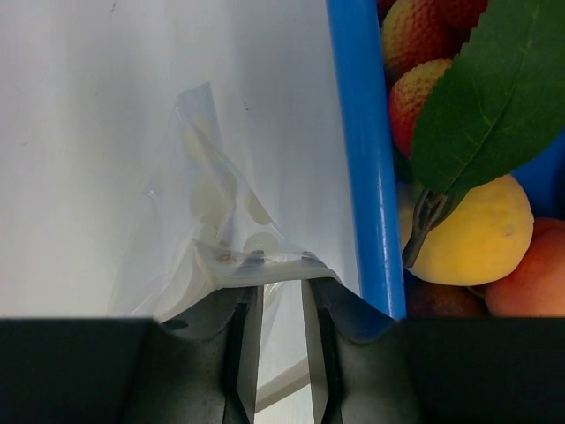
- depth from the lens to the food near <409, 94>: 5 inches
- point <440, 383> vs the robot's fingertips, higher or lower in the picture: lower
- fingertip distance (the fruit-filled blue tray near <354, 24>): 4 inches
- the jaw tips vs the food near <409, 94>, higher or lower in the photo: lower
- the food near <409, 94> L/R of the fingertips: right
